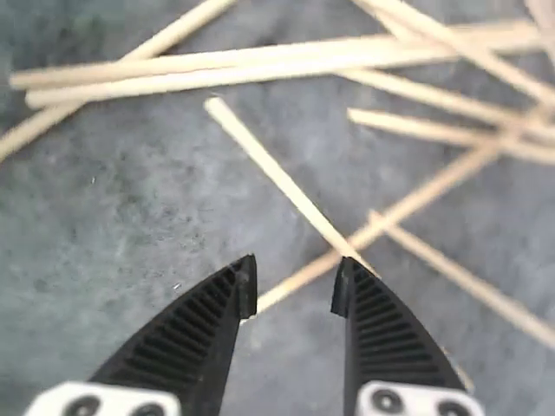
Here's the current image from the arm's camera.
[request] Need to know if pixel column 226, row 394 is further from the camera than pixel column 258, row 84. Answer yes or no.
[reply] Yes.
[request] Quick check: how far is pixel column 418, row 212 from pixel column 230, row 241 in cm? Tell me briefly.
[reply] Close to 8.6 centimeters.
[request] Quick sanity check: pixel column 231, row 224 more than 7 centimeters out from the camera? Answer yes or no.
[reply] Yes.
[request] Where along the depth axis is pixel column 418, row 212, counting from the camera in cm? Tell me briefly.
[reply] Maybe 17.8 centimeters.
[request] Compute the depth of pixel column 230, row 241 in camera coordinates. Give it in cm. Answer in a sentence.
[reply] The camera is 17.0 centimeters from pixel column 230, row 241.
